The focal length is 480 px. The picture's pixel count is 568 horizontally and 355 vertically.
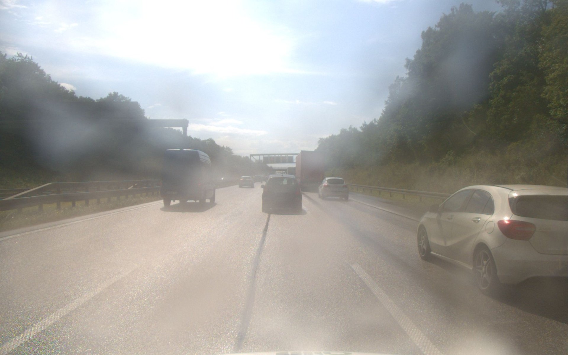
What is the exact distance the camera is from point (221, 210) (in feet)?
70.2

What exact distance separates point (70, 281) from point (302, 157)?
4363cm

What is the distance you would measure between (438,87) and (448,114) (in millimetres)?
2831

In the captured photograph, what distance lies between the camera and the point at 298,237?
1219 cm

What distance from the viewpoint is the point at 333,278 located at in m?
7.17

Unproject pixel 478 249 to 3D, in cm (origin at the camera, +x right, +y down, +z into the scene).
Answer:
(265, 99, 667)

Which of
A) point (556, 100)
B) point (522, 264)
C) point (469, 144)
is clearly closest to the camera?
point (522, 264)

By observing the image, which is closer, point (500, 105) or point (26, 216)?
point (26, 216)

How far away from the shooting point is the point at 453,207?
802 cm

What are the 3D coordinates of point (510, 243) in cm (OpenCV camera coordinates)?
(268, 80, 577)

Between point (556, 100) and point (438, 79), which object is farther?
point (438, 79)

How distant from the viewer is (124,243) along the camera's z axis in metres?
10.8

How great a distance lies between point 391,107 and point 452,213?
6651cm

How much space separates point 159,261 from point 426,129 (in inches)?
1727

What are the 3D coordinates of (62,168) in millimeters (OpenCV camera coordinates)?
(-37122, -1024, 78372)

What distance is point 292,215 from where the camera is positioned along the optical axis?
19.2 meters

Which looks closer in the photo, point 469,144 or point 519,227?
point 519,227

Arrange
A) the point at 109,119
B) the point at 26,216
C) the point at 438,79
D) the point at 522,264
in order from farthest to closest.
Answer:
the point at 109,119 > the point at 438,79 > the point at 26,216 > the point at 522,264

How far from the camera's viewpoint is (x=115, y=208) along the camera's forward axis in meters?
21.4

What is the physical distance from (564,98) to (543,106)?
20.4 feet

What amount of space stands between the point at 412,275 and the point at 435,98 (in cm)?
3813

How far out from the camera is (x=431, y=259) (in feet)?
28.9

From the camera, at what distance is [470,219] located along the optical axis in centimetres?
708
